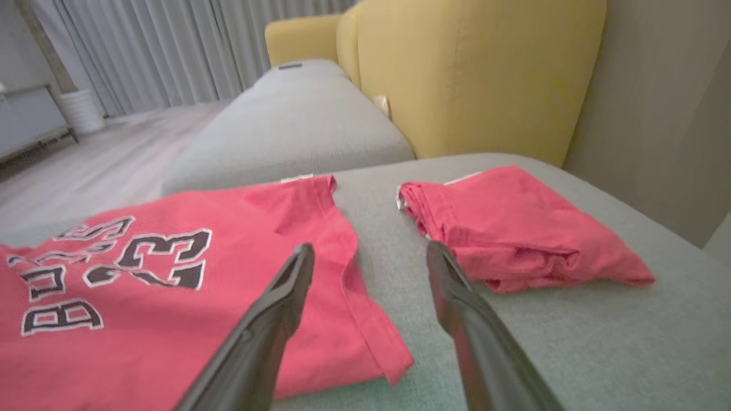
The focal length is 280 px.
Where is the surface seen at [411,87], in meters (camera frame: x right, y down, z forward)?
(0.104, -0.325, 0.641)

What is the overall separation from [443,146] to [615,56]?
0.339 m

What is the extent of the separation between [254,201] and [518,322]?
0.921 ft

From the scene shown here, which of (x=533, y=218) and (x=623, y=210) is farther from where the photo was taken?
(x=623, y=210)

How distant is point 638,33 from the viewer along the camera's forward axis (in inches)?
17.34

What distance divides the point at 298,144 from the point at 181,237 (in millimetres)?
394

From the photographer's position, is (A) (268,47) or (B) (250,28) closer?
(A) (268,47)

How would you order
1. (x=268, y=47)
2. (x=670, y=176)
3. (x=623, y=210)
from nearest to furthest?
1. (x=623, y=210)
2. (x=670, y=176)
3. (x=268, y=47)

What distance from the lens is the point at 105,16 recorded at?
2.683 meters

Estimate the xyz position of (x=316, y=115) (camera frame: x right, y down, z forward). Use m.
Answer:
(-0.130, -0.295, 0.730)

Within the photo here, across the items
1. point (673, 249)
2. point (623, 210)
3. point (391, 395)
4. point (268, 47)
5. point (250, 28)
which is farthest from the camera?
point (250, 28)

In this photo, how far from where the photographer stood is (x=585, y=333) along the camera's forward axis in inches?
7.04

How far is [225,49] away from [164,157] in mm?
2023

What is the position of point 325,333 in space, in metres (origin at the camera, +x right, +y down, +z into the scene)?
(-0.024, 0.063, 0.170)

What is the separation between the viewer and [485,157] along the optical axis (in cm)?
45.7

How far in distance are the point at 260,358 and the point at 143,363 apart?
173 millimetres

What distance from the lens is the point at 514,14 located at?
0.433m

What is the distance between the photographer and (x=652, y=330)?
177mm

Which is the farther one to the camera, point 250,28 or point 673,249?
point 250,28

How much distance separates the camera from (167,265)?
238mm

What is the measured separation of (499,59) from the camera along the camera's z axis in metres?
0.468

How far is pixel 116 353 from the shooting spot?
18.3 cm

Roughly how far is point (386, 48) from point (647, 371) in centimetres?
91.3
